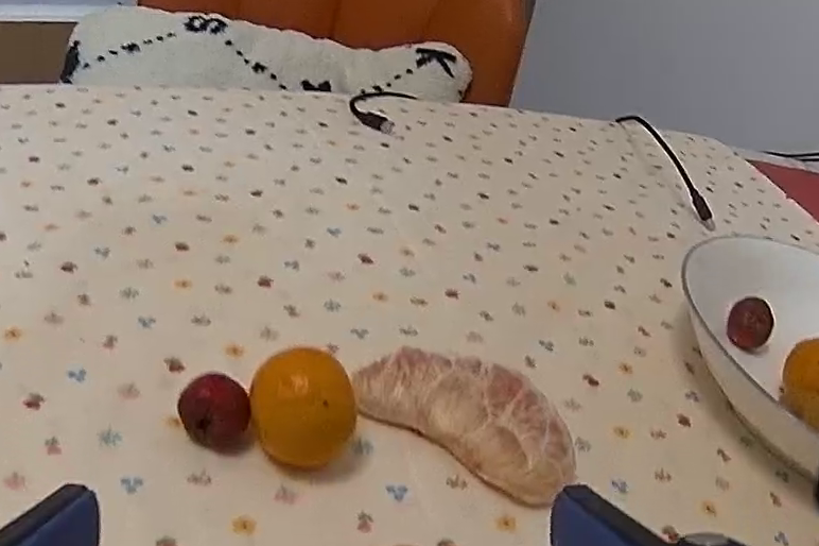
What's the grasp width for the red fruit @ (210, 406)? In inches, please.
Maybe 1.0 inches.
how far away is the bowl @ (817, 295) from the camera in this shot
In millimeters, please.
The bowl @ (817, 295) sits about 401 millimeters away.
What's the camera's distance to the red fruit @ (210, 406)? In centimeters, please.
Around 25.9 centimeters.
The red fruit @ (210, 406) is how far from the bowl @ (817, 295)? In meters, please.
Around 0.357 meters.
